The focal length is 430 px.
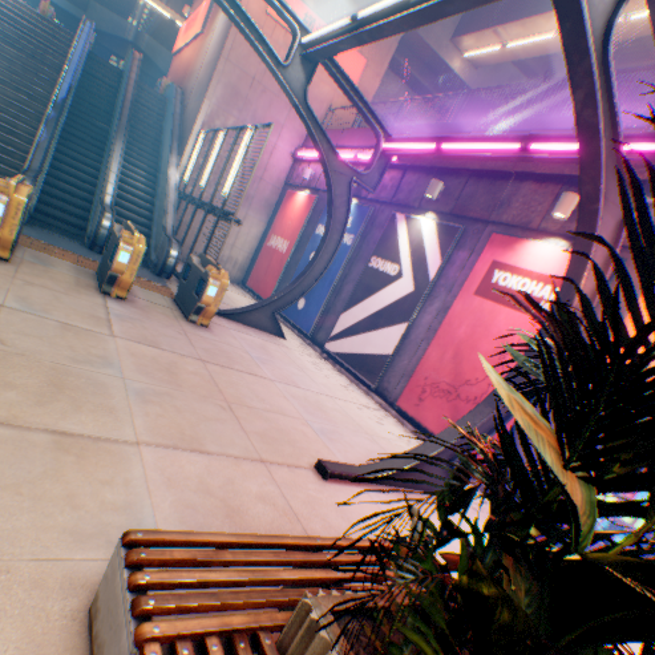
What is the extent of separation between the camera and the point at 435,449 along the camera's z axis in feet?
20.6

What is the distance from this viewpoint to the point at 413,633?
5.78 ft

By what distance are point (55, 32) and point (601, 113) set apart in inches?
783

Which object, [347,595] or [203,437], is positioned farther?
[203,437]

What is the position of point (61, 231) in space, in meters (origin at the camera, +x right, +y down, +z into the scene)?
(-7.81, -2.75, 12.17)

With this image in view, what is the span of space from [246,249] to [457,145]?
11257 mm

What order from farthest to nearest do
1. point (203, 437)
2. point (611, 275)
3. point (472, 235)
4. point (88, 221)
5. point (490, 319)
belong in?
point (88, 221) > point (472, 235) > point (490, 319) > point (611, 275) > point (203, 437)

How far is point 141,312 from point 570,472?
8.22 metres

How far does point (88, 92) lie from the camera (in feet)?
55.6

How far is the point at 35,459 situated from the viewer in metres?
3.18

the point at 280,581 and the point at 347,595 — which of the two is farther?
the point at 280,581

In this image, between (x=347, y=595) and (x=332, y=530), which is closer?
(x=347, y=595)

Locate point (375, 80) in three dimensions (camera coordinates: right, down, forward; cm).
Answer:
(194, -1044, 1955)

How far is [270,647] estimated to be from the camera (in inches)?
76.0

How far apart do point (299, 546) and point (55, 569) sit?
157 centimetres

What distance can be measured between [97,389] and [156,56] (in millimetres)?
52002

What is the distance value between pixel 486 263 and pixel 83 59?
52.6 feet

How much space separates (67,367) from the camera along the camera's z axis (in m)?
4.84

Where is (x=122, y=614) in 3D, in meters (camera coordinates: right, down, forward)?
(-0.99, 1.39, 1.86)

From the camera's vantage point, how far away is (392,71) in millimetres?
22762

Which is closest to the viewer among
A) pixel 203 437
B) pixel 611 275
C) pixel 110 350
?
pixel 203 437

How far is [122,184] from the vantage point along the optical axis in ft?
50.3

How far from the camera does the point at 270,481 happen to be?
15.2 ft
